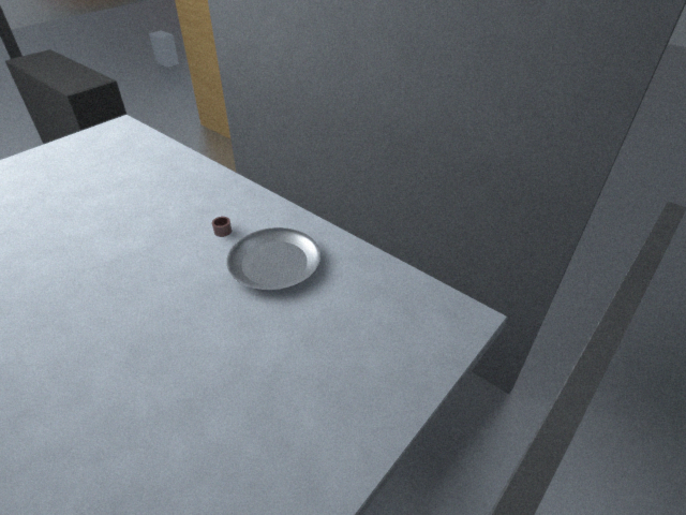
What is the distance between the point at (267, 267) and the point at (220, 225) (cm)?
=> 16.2
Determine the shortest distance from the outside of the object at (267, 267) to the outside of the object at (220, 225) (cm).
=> 4.4
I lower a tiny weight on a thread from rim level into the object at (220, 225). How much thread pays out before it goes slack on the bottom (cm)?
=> 1.9
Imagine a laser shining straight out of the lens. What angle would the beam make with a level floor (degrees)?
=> 42
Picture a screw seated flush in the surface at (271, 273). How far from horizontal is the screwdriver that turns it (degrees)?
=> 90
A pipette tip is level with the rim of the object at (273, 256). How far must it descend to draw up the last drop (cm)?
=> 1.5
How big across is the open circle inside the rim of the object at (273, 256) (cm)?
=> 16.8
